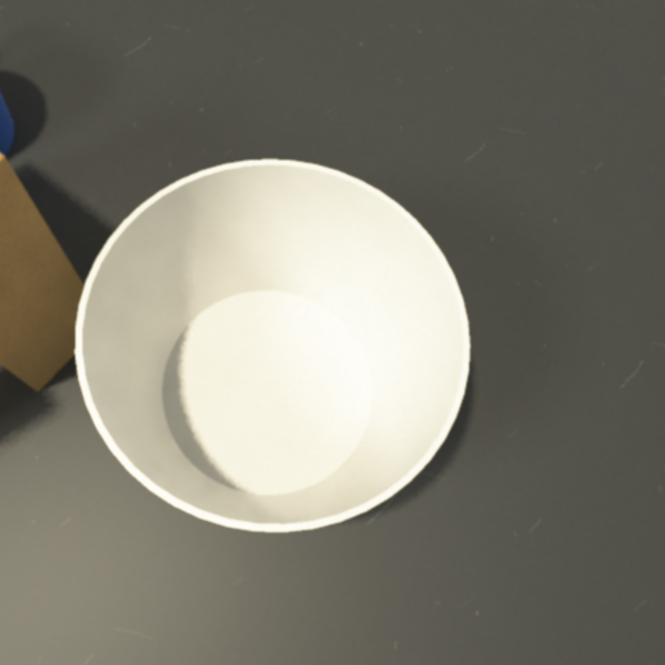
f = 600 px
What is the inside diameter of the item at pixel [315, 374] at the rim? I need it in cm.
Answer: 17.0 centimeters
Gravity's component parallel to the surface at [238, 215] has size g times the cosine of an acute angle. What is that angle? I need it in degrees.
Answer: 8 deg
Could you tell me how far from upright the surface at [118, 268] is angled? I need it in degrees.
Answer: 3 deg
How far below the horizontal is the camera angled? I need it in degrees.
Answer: 69 deg
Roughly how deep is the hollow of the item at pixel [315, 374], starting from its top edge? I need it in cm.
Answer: 10.8 centimeters
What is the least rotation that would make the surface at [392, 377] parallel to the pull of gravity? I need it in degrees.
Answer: 17 deg
